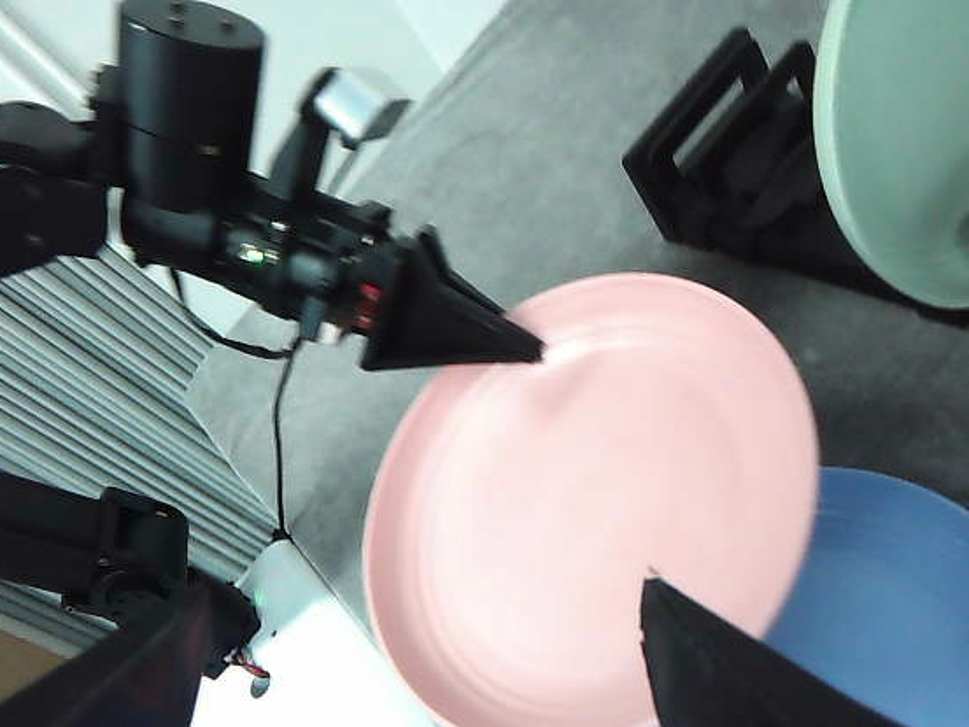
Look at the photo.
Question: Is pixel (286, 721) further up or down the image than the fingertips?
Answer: Down

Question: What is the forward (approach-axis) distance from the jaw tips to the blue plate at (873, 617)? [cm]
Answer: 19 cm

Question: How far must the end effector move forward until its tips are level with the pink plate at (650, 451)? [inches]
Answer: 8 in

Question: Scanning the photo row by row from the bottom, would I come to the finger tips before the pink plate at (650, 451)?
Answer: Yep

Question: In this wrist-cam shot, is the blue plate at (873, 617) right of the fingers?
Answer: Yep

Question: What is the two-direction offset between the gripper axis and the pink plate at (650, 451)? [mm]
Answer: Right: 95 mm, down: 60 mm

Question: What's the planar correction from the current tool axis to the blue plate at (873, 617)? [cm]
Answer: Right: 20 cm, down: 14 cm

